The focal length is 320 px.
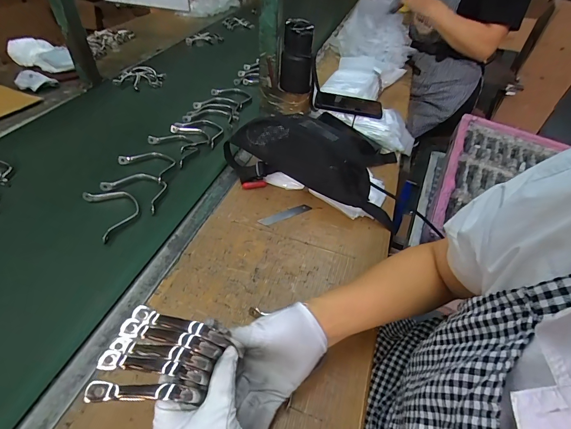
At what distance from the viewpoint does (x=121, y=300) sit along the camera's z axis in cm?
44.3

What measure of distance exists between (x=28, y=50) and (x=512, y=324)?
130.1cm

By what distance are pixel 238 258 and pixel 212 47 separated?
39.20 inches

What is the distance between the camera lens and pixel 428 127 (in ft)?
3.671

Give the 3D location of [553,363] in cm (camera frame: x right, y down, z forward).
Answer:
(15.5, 8.6, 18.3)

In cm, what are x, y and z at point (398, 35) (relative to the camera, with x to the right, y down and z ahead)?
(38.2, -60.3, 106.7)

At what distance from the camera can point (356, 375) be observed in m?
0.393

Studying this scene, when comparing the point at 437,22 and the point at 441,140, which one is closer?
the point at 437,22

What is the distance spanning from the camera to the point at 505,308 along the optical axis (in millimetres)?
239

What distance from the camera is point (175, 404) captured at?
10.15 inches

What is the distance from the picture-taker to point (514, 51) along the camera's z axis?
166.8 cm

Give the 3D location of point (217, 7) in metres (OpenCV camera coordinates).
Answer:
(-0.319, -0.975, 1.490)

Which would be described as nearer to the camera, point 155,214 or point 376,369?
point 376,369

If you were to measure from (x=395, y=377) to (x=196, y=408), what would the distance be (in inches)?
11.61

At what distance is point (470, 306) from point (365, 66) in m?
0.819

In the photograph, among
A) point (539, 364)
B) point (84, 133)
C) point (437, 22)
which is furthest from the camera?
point (437, 22)

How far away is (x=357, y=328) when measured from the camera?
0.381m

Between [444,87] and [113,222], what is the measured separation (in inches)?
44.46

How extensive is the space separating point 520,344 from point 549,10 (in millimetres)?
1992

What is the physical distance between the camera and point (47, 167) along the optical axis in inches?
25.19

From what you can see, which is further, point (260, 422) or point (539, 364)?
point (260, 422)

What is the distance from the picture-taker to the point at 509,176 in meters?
0.852

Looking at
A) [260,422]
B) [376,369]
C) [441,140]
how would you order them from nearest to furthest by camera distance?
[260,422]
[376,369]
[441,140]
